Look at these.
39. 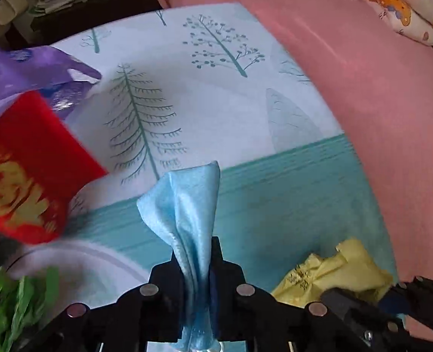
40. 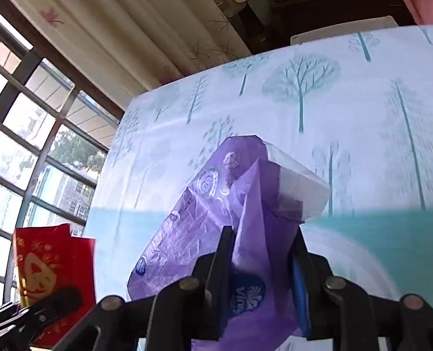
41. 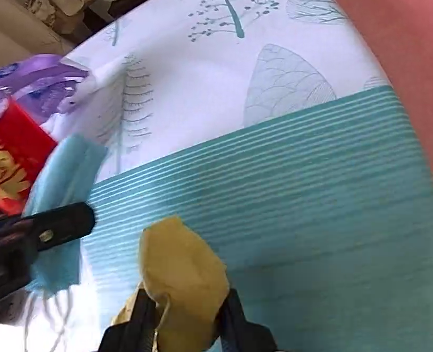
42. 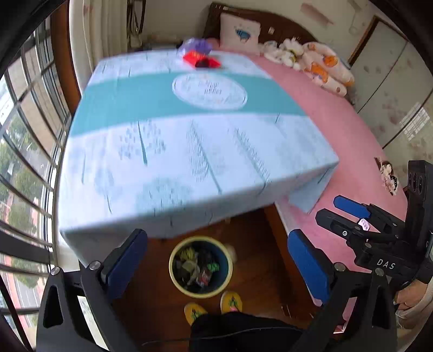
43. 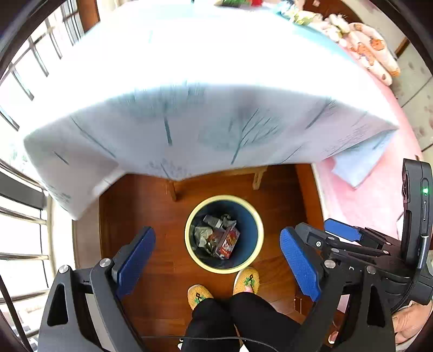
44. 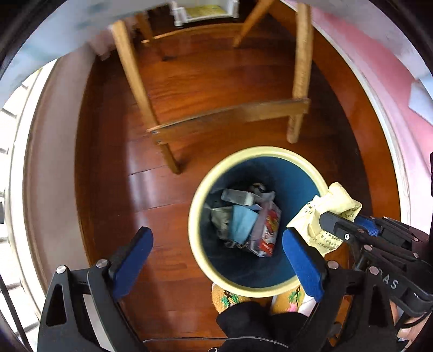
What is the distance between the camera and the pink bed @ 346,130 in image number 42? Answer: Close to 88.0 cm.
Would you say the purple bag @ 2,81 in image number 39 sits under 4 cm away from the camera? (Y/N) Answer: N
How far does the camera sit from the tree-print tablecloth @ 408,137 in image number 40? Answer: Its depth is about 18.6 cm.
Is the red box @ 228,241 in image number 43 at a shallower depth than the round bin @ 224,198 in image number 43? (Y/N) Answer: N
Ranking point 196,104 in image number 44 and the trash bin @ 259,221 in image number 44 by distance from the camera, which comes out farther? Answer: That would be point 196,104 in image number 44.
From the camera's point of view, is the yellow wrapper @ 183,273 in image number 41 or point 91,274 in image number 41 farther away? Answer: Point 91,274 in image number 41 is more distant.
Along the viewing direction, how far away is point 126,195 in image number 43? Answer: I'd estimate 71.4 cm.
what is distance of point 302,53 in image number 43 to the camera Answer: The camera is 16.0 cm from point 302,53 in image number 43.
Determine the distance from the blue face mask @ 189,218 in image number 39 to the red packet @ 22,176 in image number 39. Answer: Estimated: 11.2 cm.
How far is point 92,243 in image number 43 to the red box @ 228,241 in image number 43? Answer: About 54.6 cm.
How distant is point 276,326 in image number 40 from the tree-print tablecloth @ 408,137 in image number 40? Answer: Around 19.9 cm, point to point.
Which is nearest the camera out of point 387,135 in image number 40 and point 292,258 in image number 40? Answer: point 292,258 in image number 40
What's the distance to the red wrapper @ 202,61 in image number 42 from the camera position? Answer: I'd say 42.1 cm.
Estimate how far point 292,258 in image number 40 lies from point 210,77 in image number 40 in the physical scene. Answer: Looks like 34.9 cm.
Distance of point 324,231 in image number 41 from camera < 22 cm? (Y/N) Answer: Y
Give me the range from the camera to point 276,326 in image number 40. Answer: Estimated at 9.6 cm.
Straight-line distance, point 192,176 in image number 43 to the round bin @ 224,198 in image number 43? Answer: About 24.8 cm, straight-line.
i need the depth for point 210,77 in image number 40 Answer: 38.8 cm, roughly.
